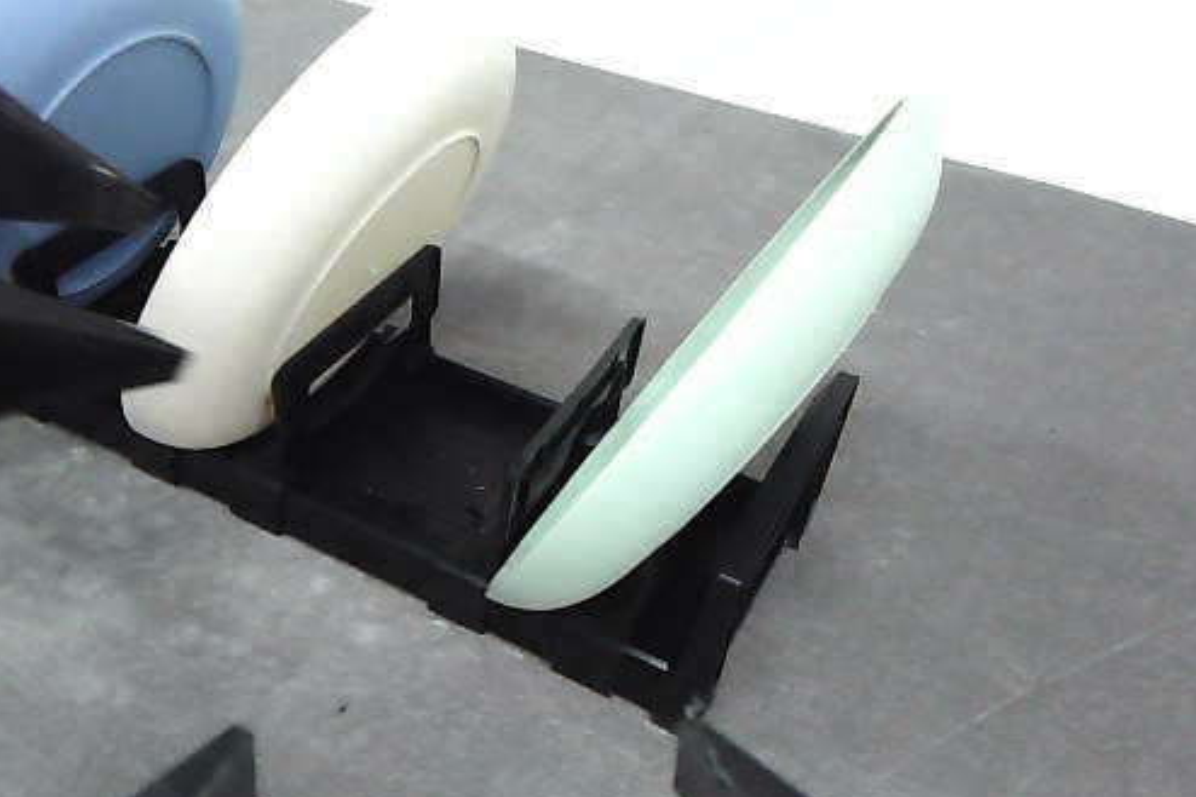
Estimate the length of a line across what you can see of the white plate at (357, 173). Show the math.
Real size ≈ 16.9 cm
Edges: (137, 430), (475, 35)
Size in pixels = √((475 − 137)² + (430 − 35)²) = 520 px
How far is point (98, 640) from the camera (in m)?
0.385
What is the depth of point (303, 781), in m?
0.350
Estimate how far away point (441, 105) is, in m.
0.334
